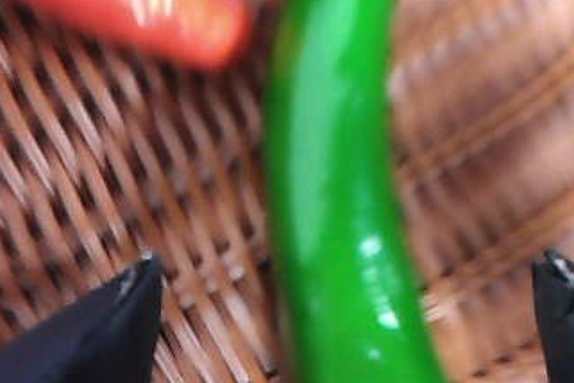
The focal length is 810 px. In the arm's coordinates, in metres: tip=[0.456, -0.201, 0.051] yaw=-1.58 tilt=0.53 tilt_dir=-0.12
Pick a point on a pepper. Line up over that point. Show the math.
Pepper: pixel (347, 226)
Spot straight below the gripper: (348, 280)
Gap right in the picture ~ 0.001 m
Gap up in the picture ~ 0.009 m
Picture right, in the arm's axes = (cos(yaw), sin(yaw)) = (cos(-1.58), sin(-1.58)) = (-0.009, -1.000)
Picture up, in the arm's axes = (-sin(yaw), cos(yaw)) = (1.000, -0.009)
Move = gap right * picture right + gap up * picture up = 0.001 * (-0.009, -1.000) + 0.009 * (1.000, -0.009) = (0.009, -0.001) m
Target = tip + move = (0.456, -0.201) + (0.009, -0.001) = (0.465, -0.202) m
Distance to move = sqrt(0.009**2 + (-0.001)**2) = 0.009 m
Lined up to begin with (within 0.02 m)? 0.009 < 0.02, so yes
